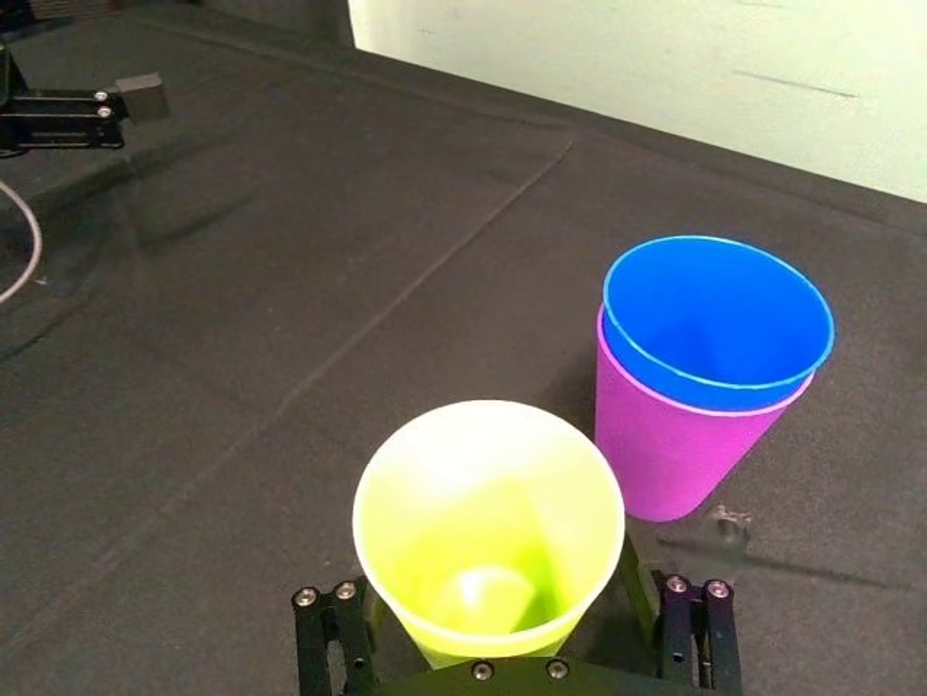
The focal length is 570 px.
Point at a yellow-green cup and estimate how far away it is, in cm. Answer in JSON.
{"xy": [490, 508], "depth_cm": 17.3}
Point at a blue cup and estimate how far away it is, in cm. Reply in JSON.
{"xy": [713, 319], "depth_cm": 20.1}
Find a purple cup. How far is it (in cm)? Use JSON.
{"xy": [671, 450], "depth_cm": 17.3}
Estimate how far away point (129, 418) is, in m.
0.260
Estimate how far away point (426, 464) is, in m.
0.162
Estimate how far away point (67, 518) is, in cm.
22.7
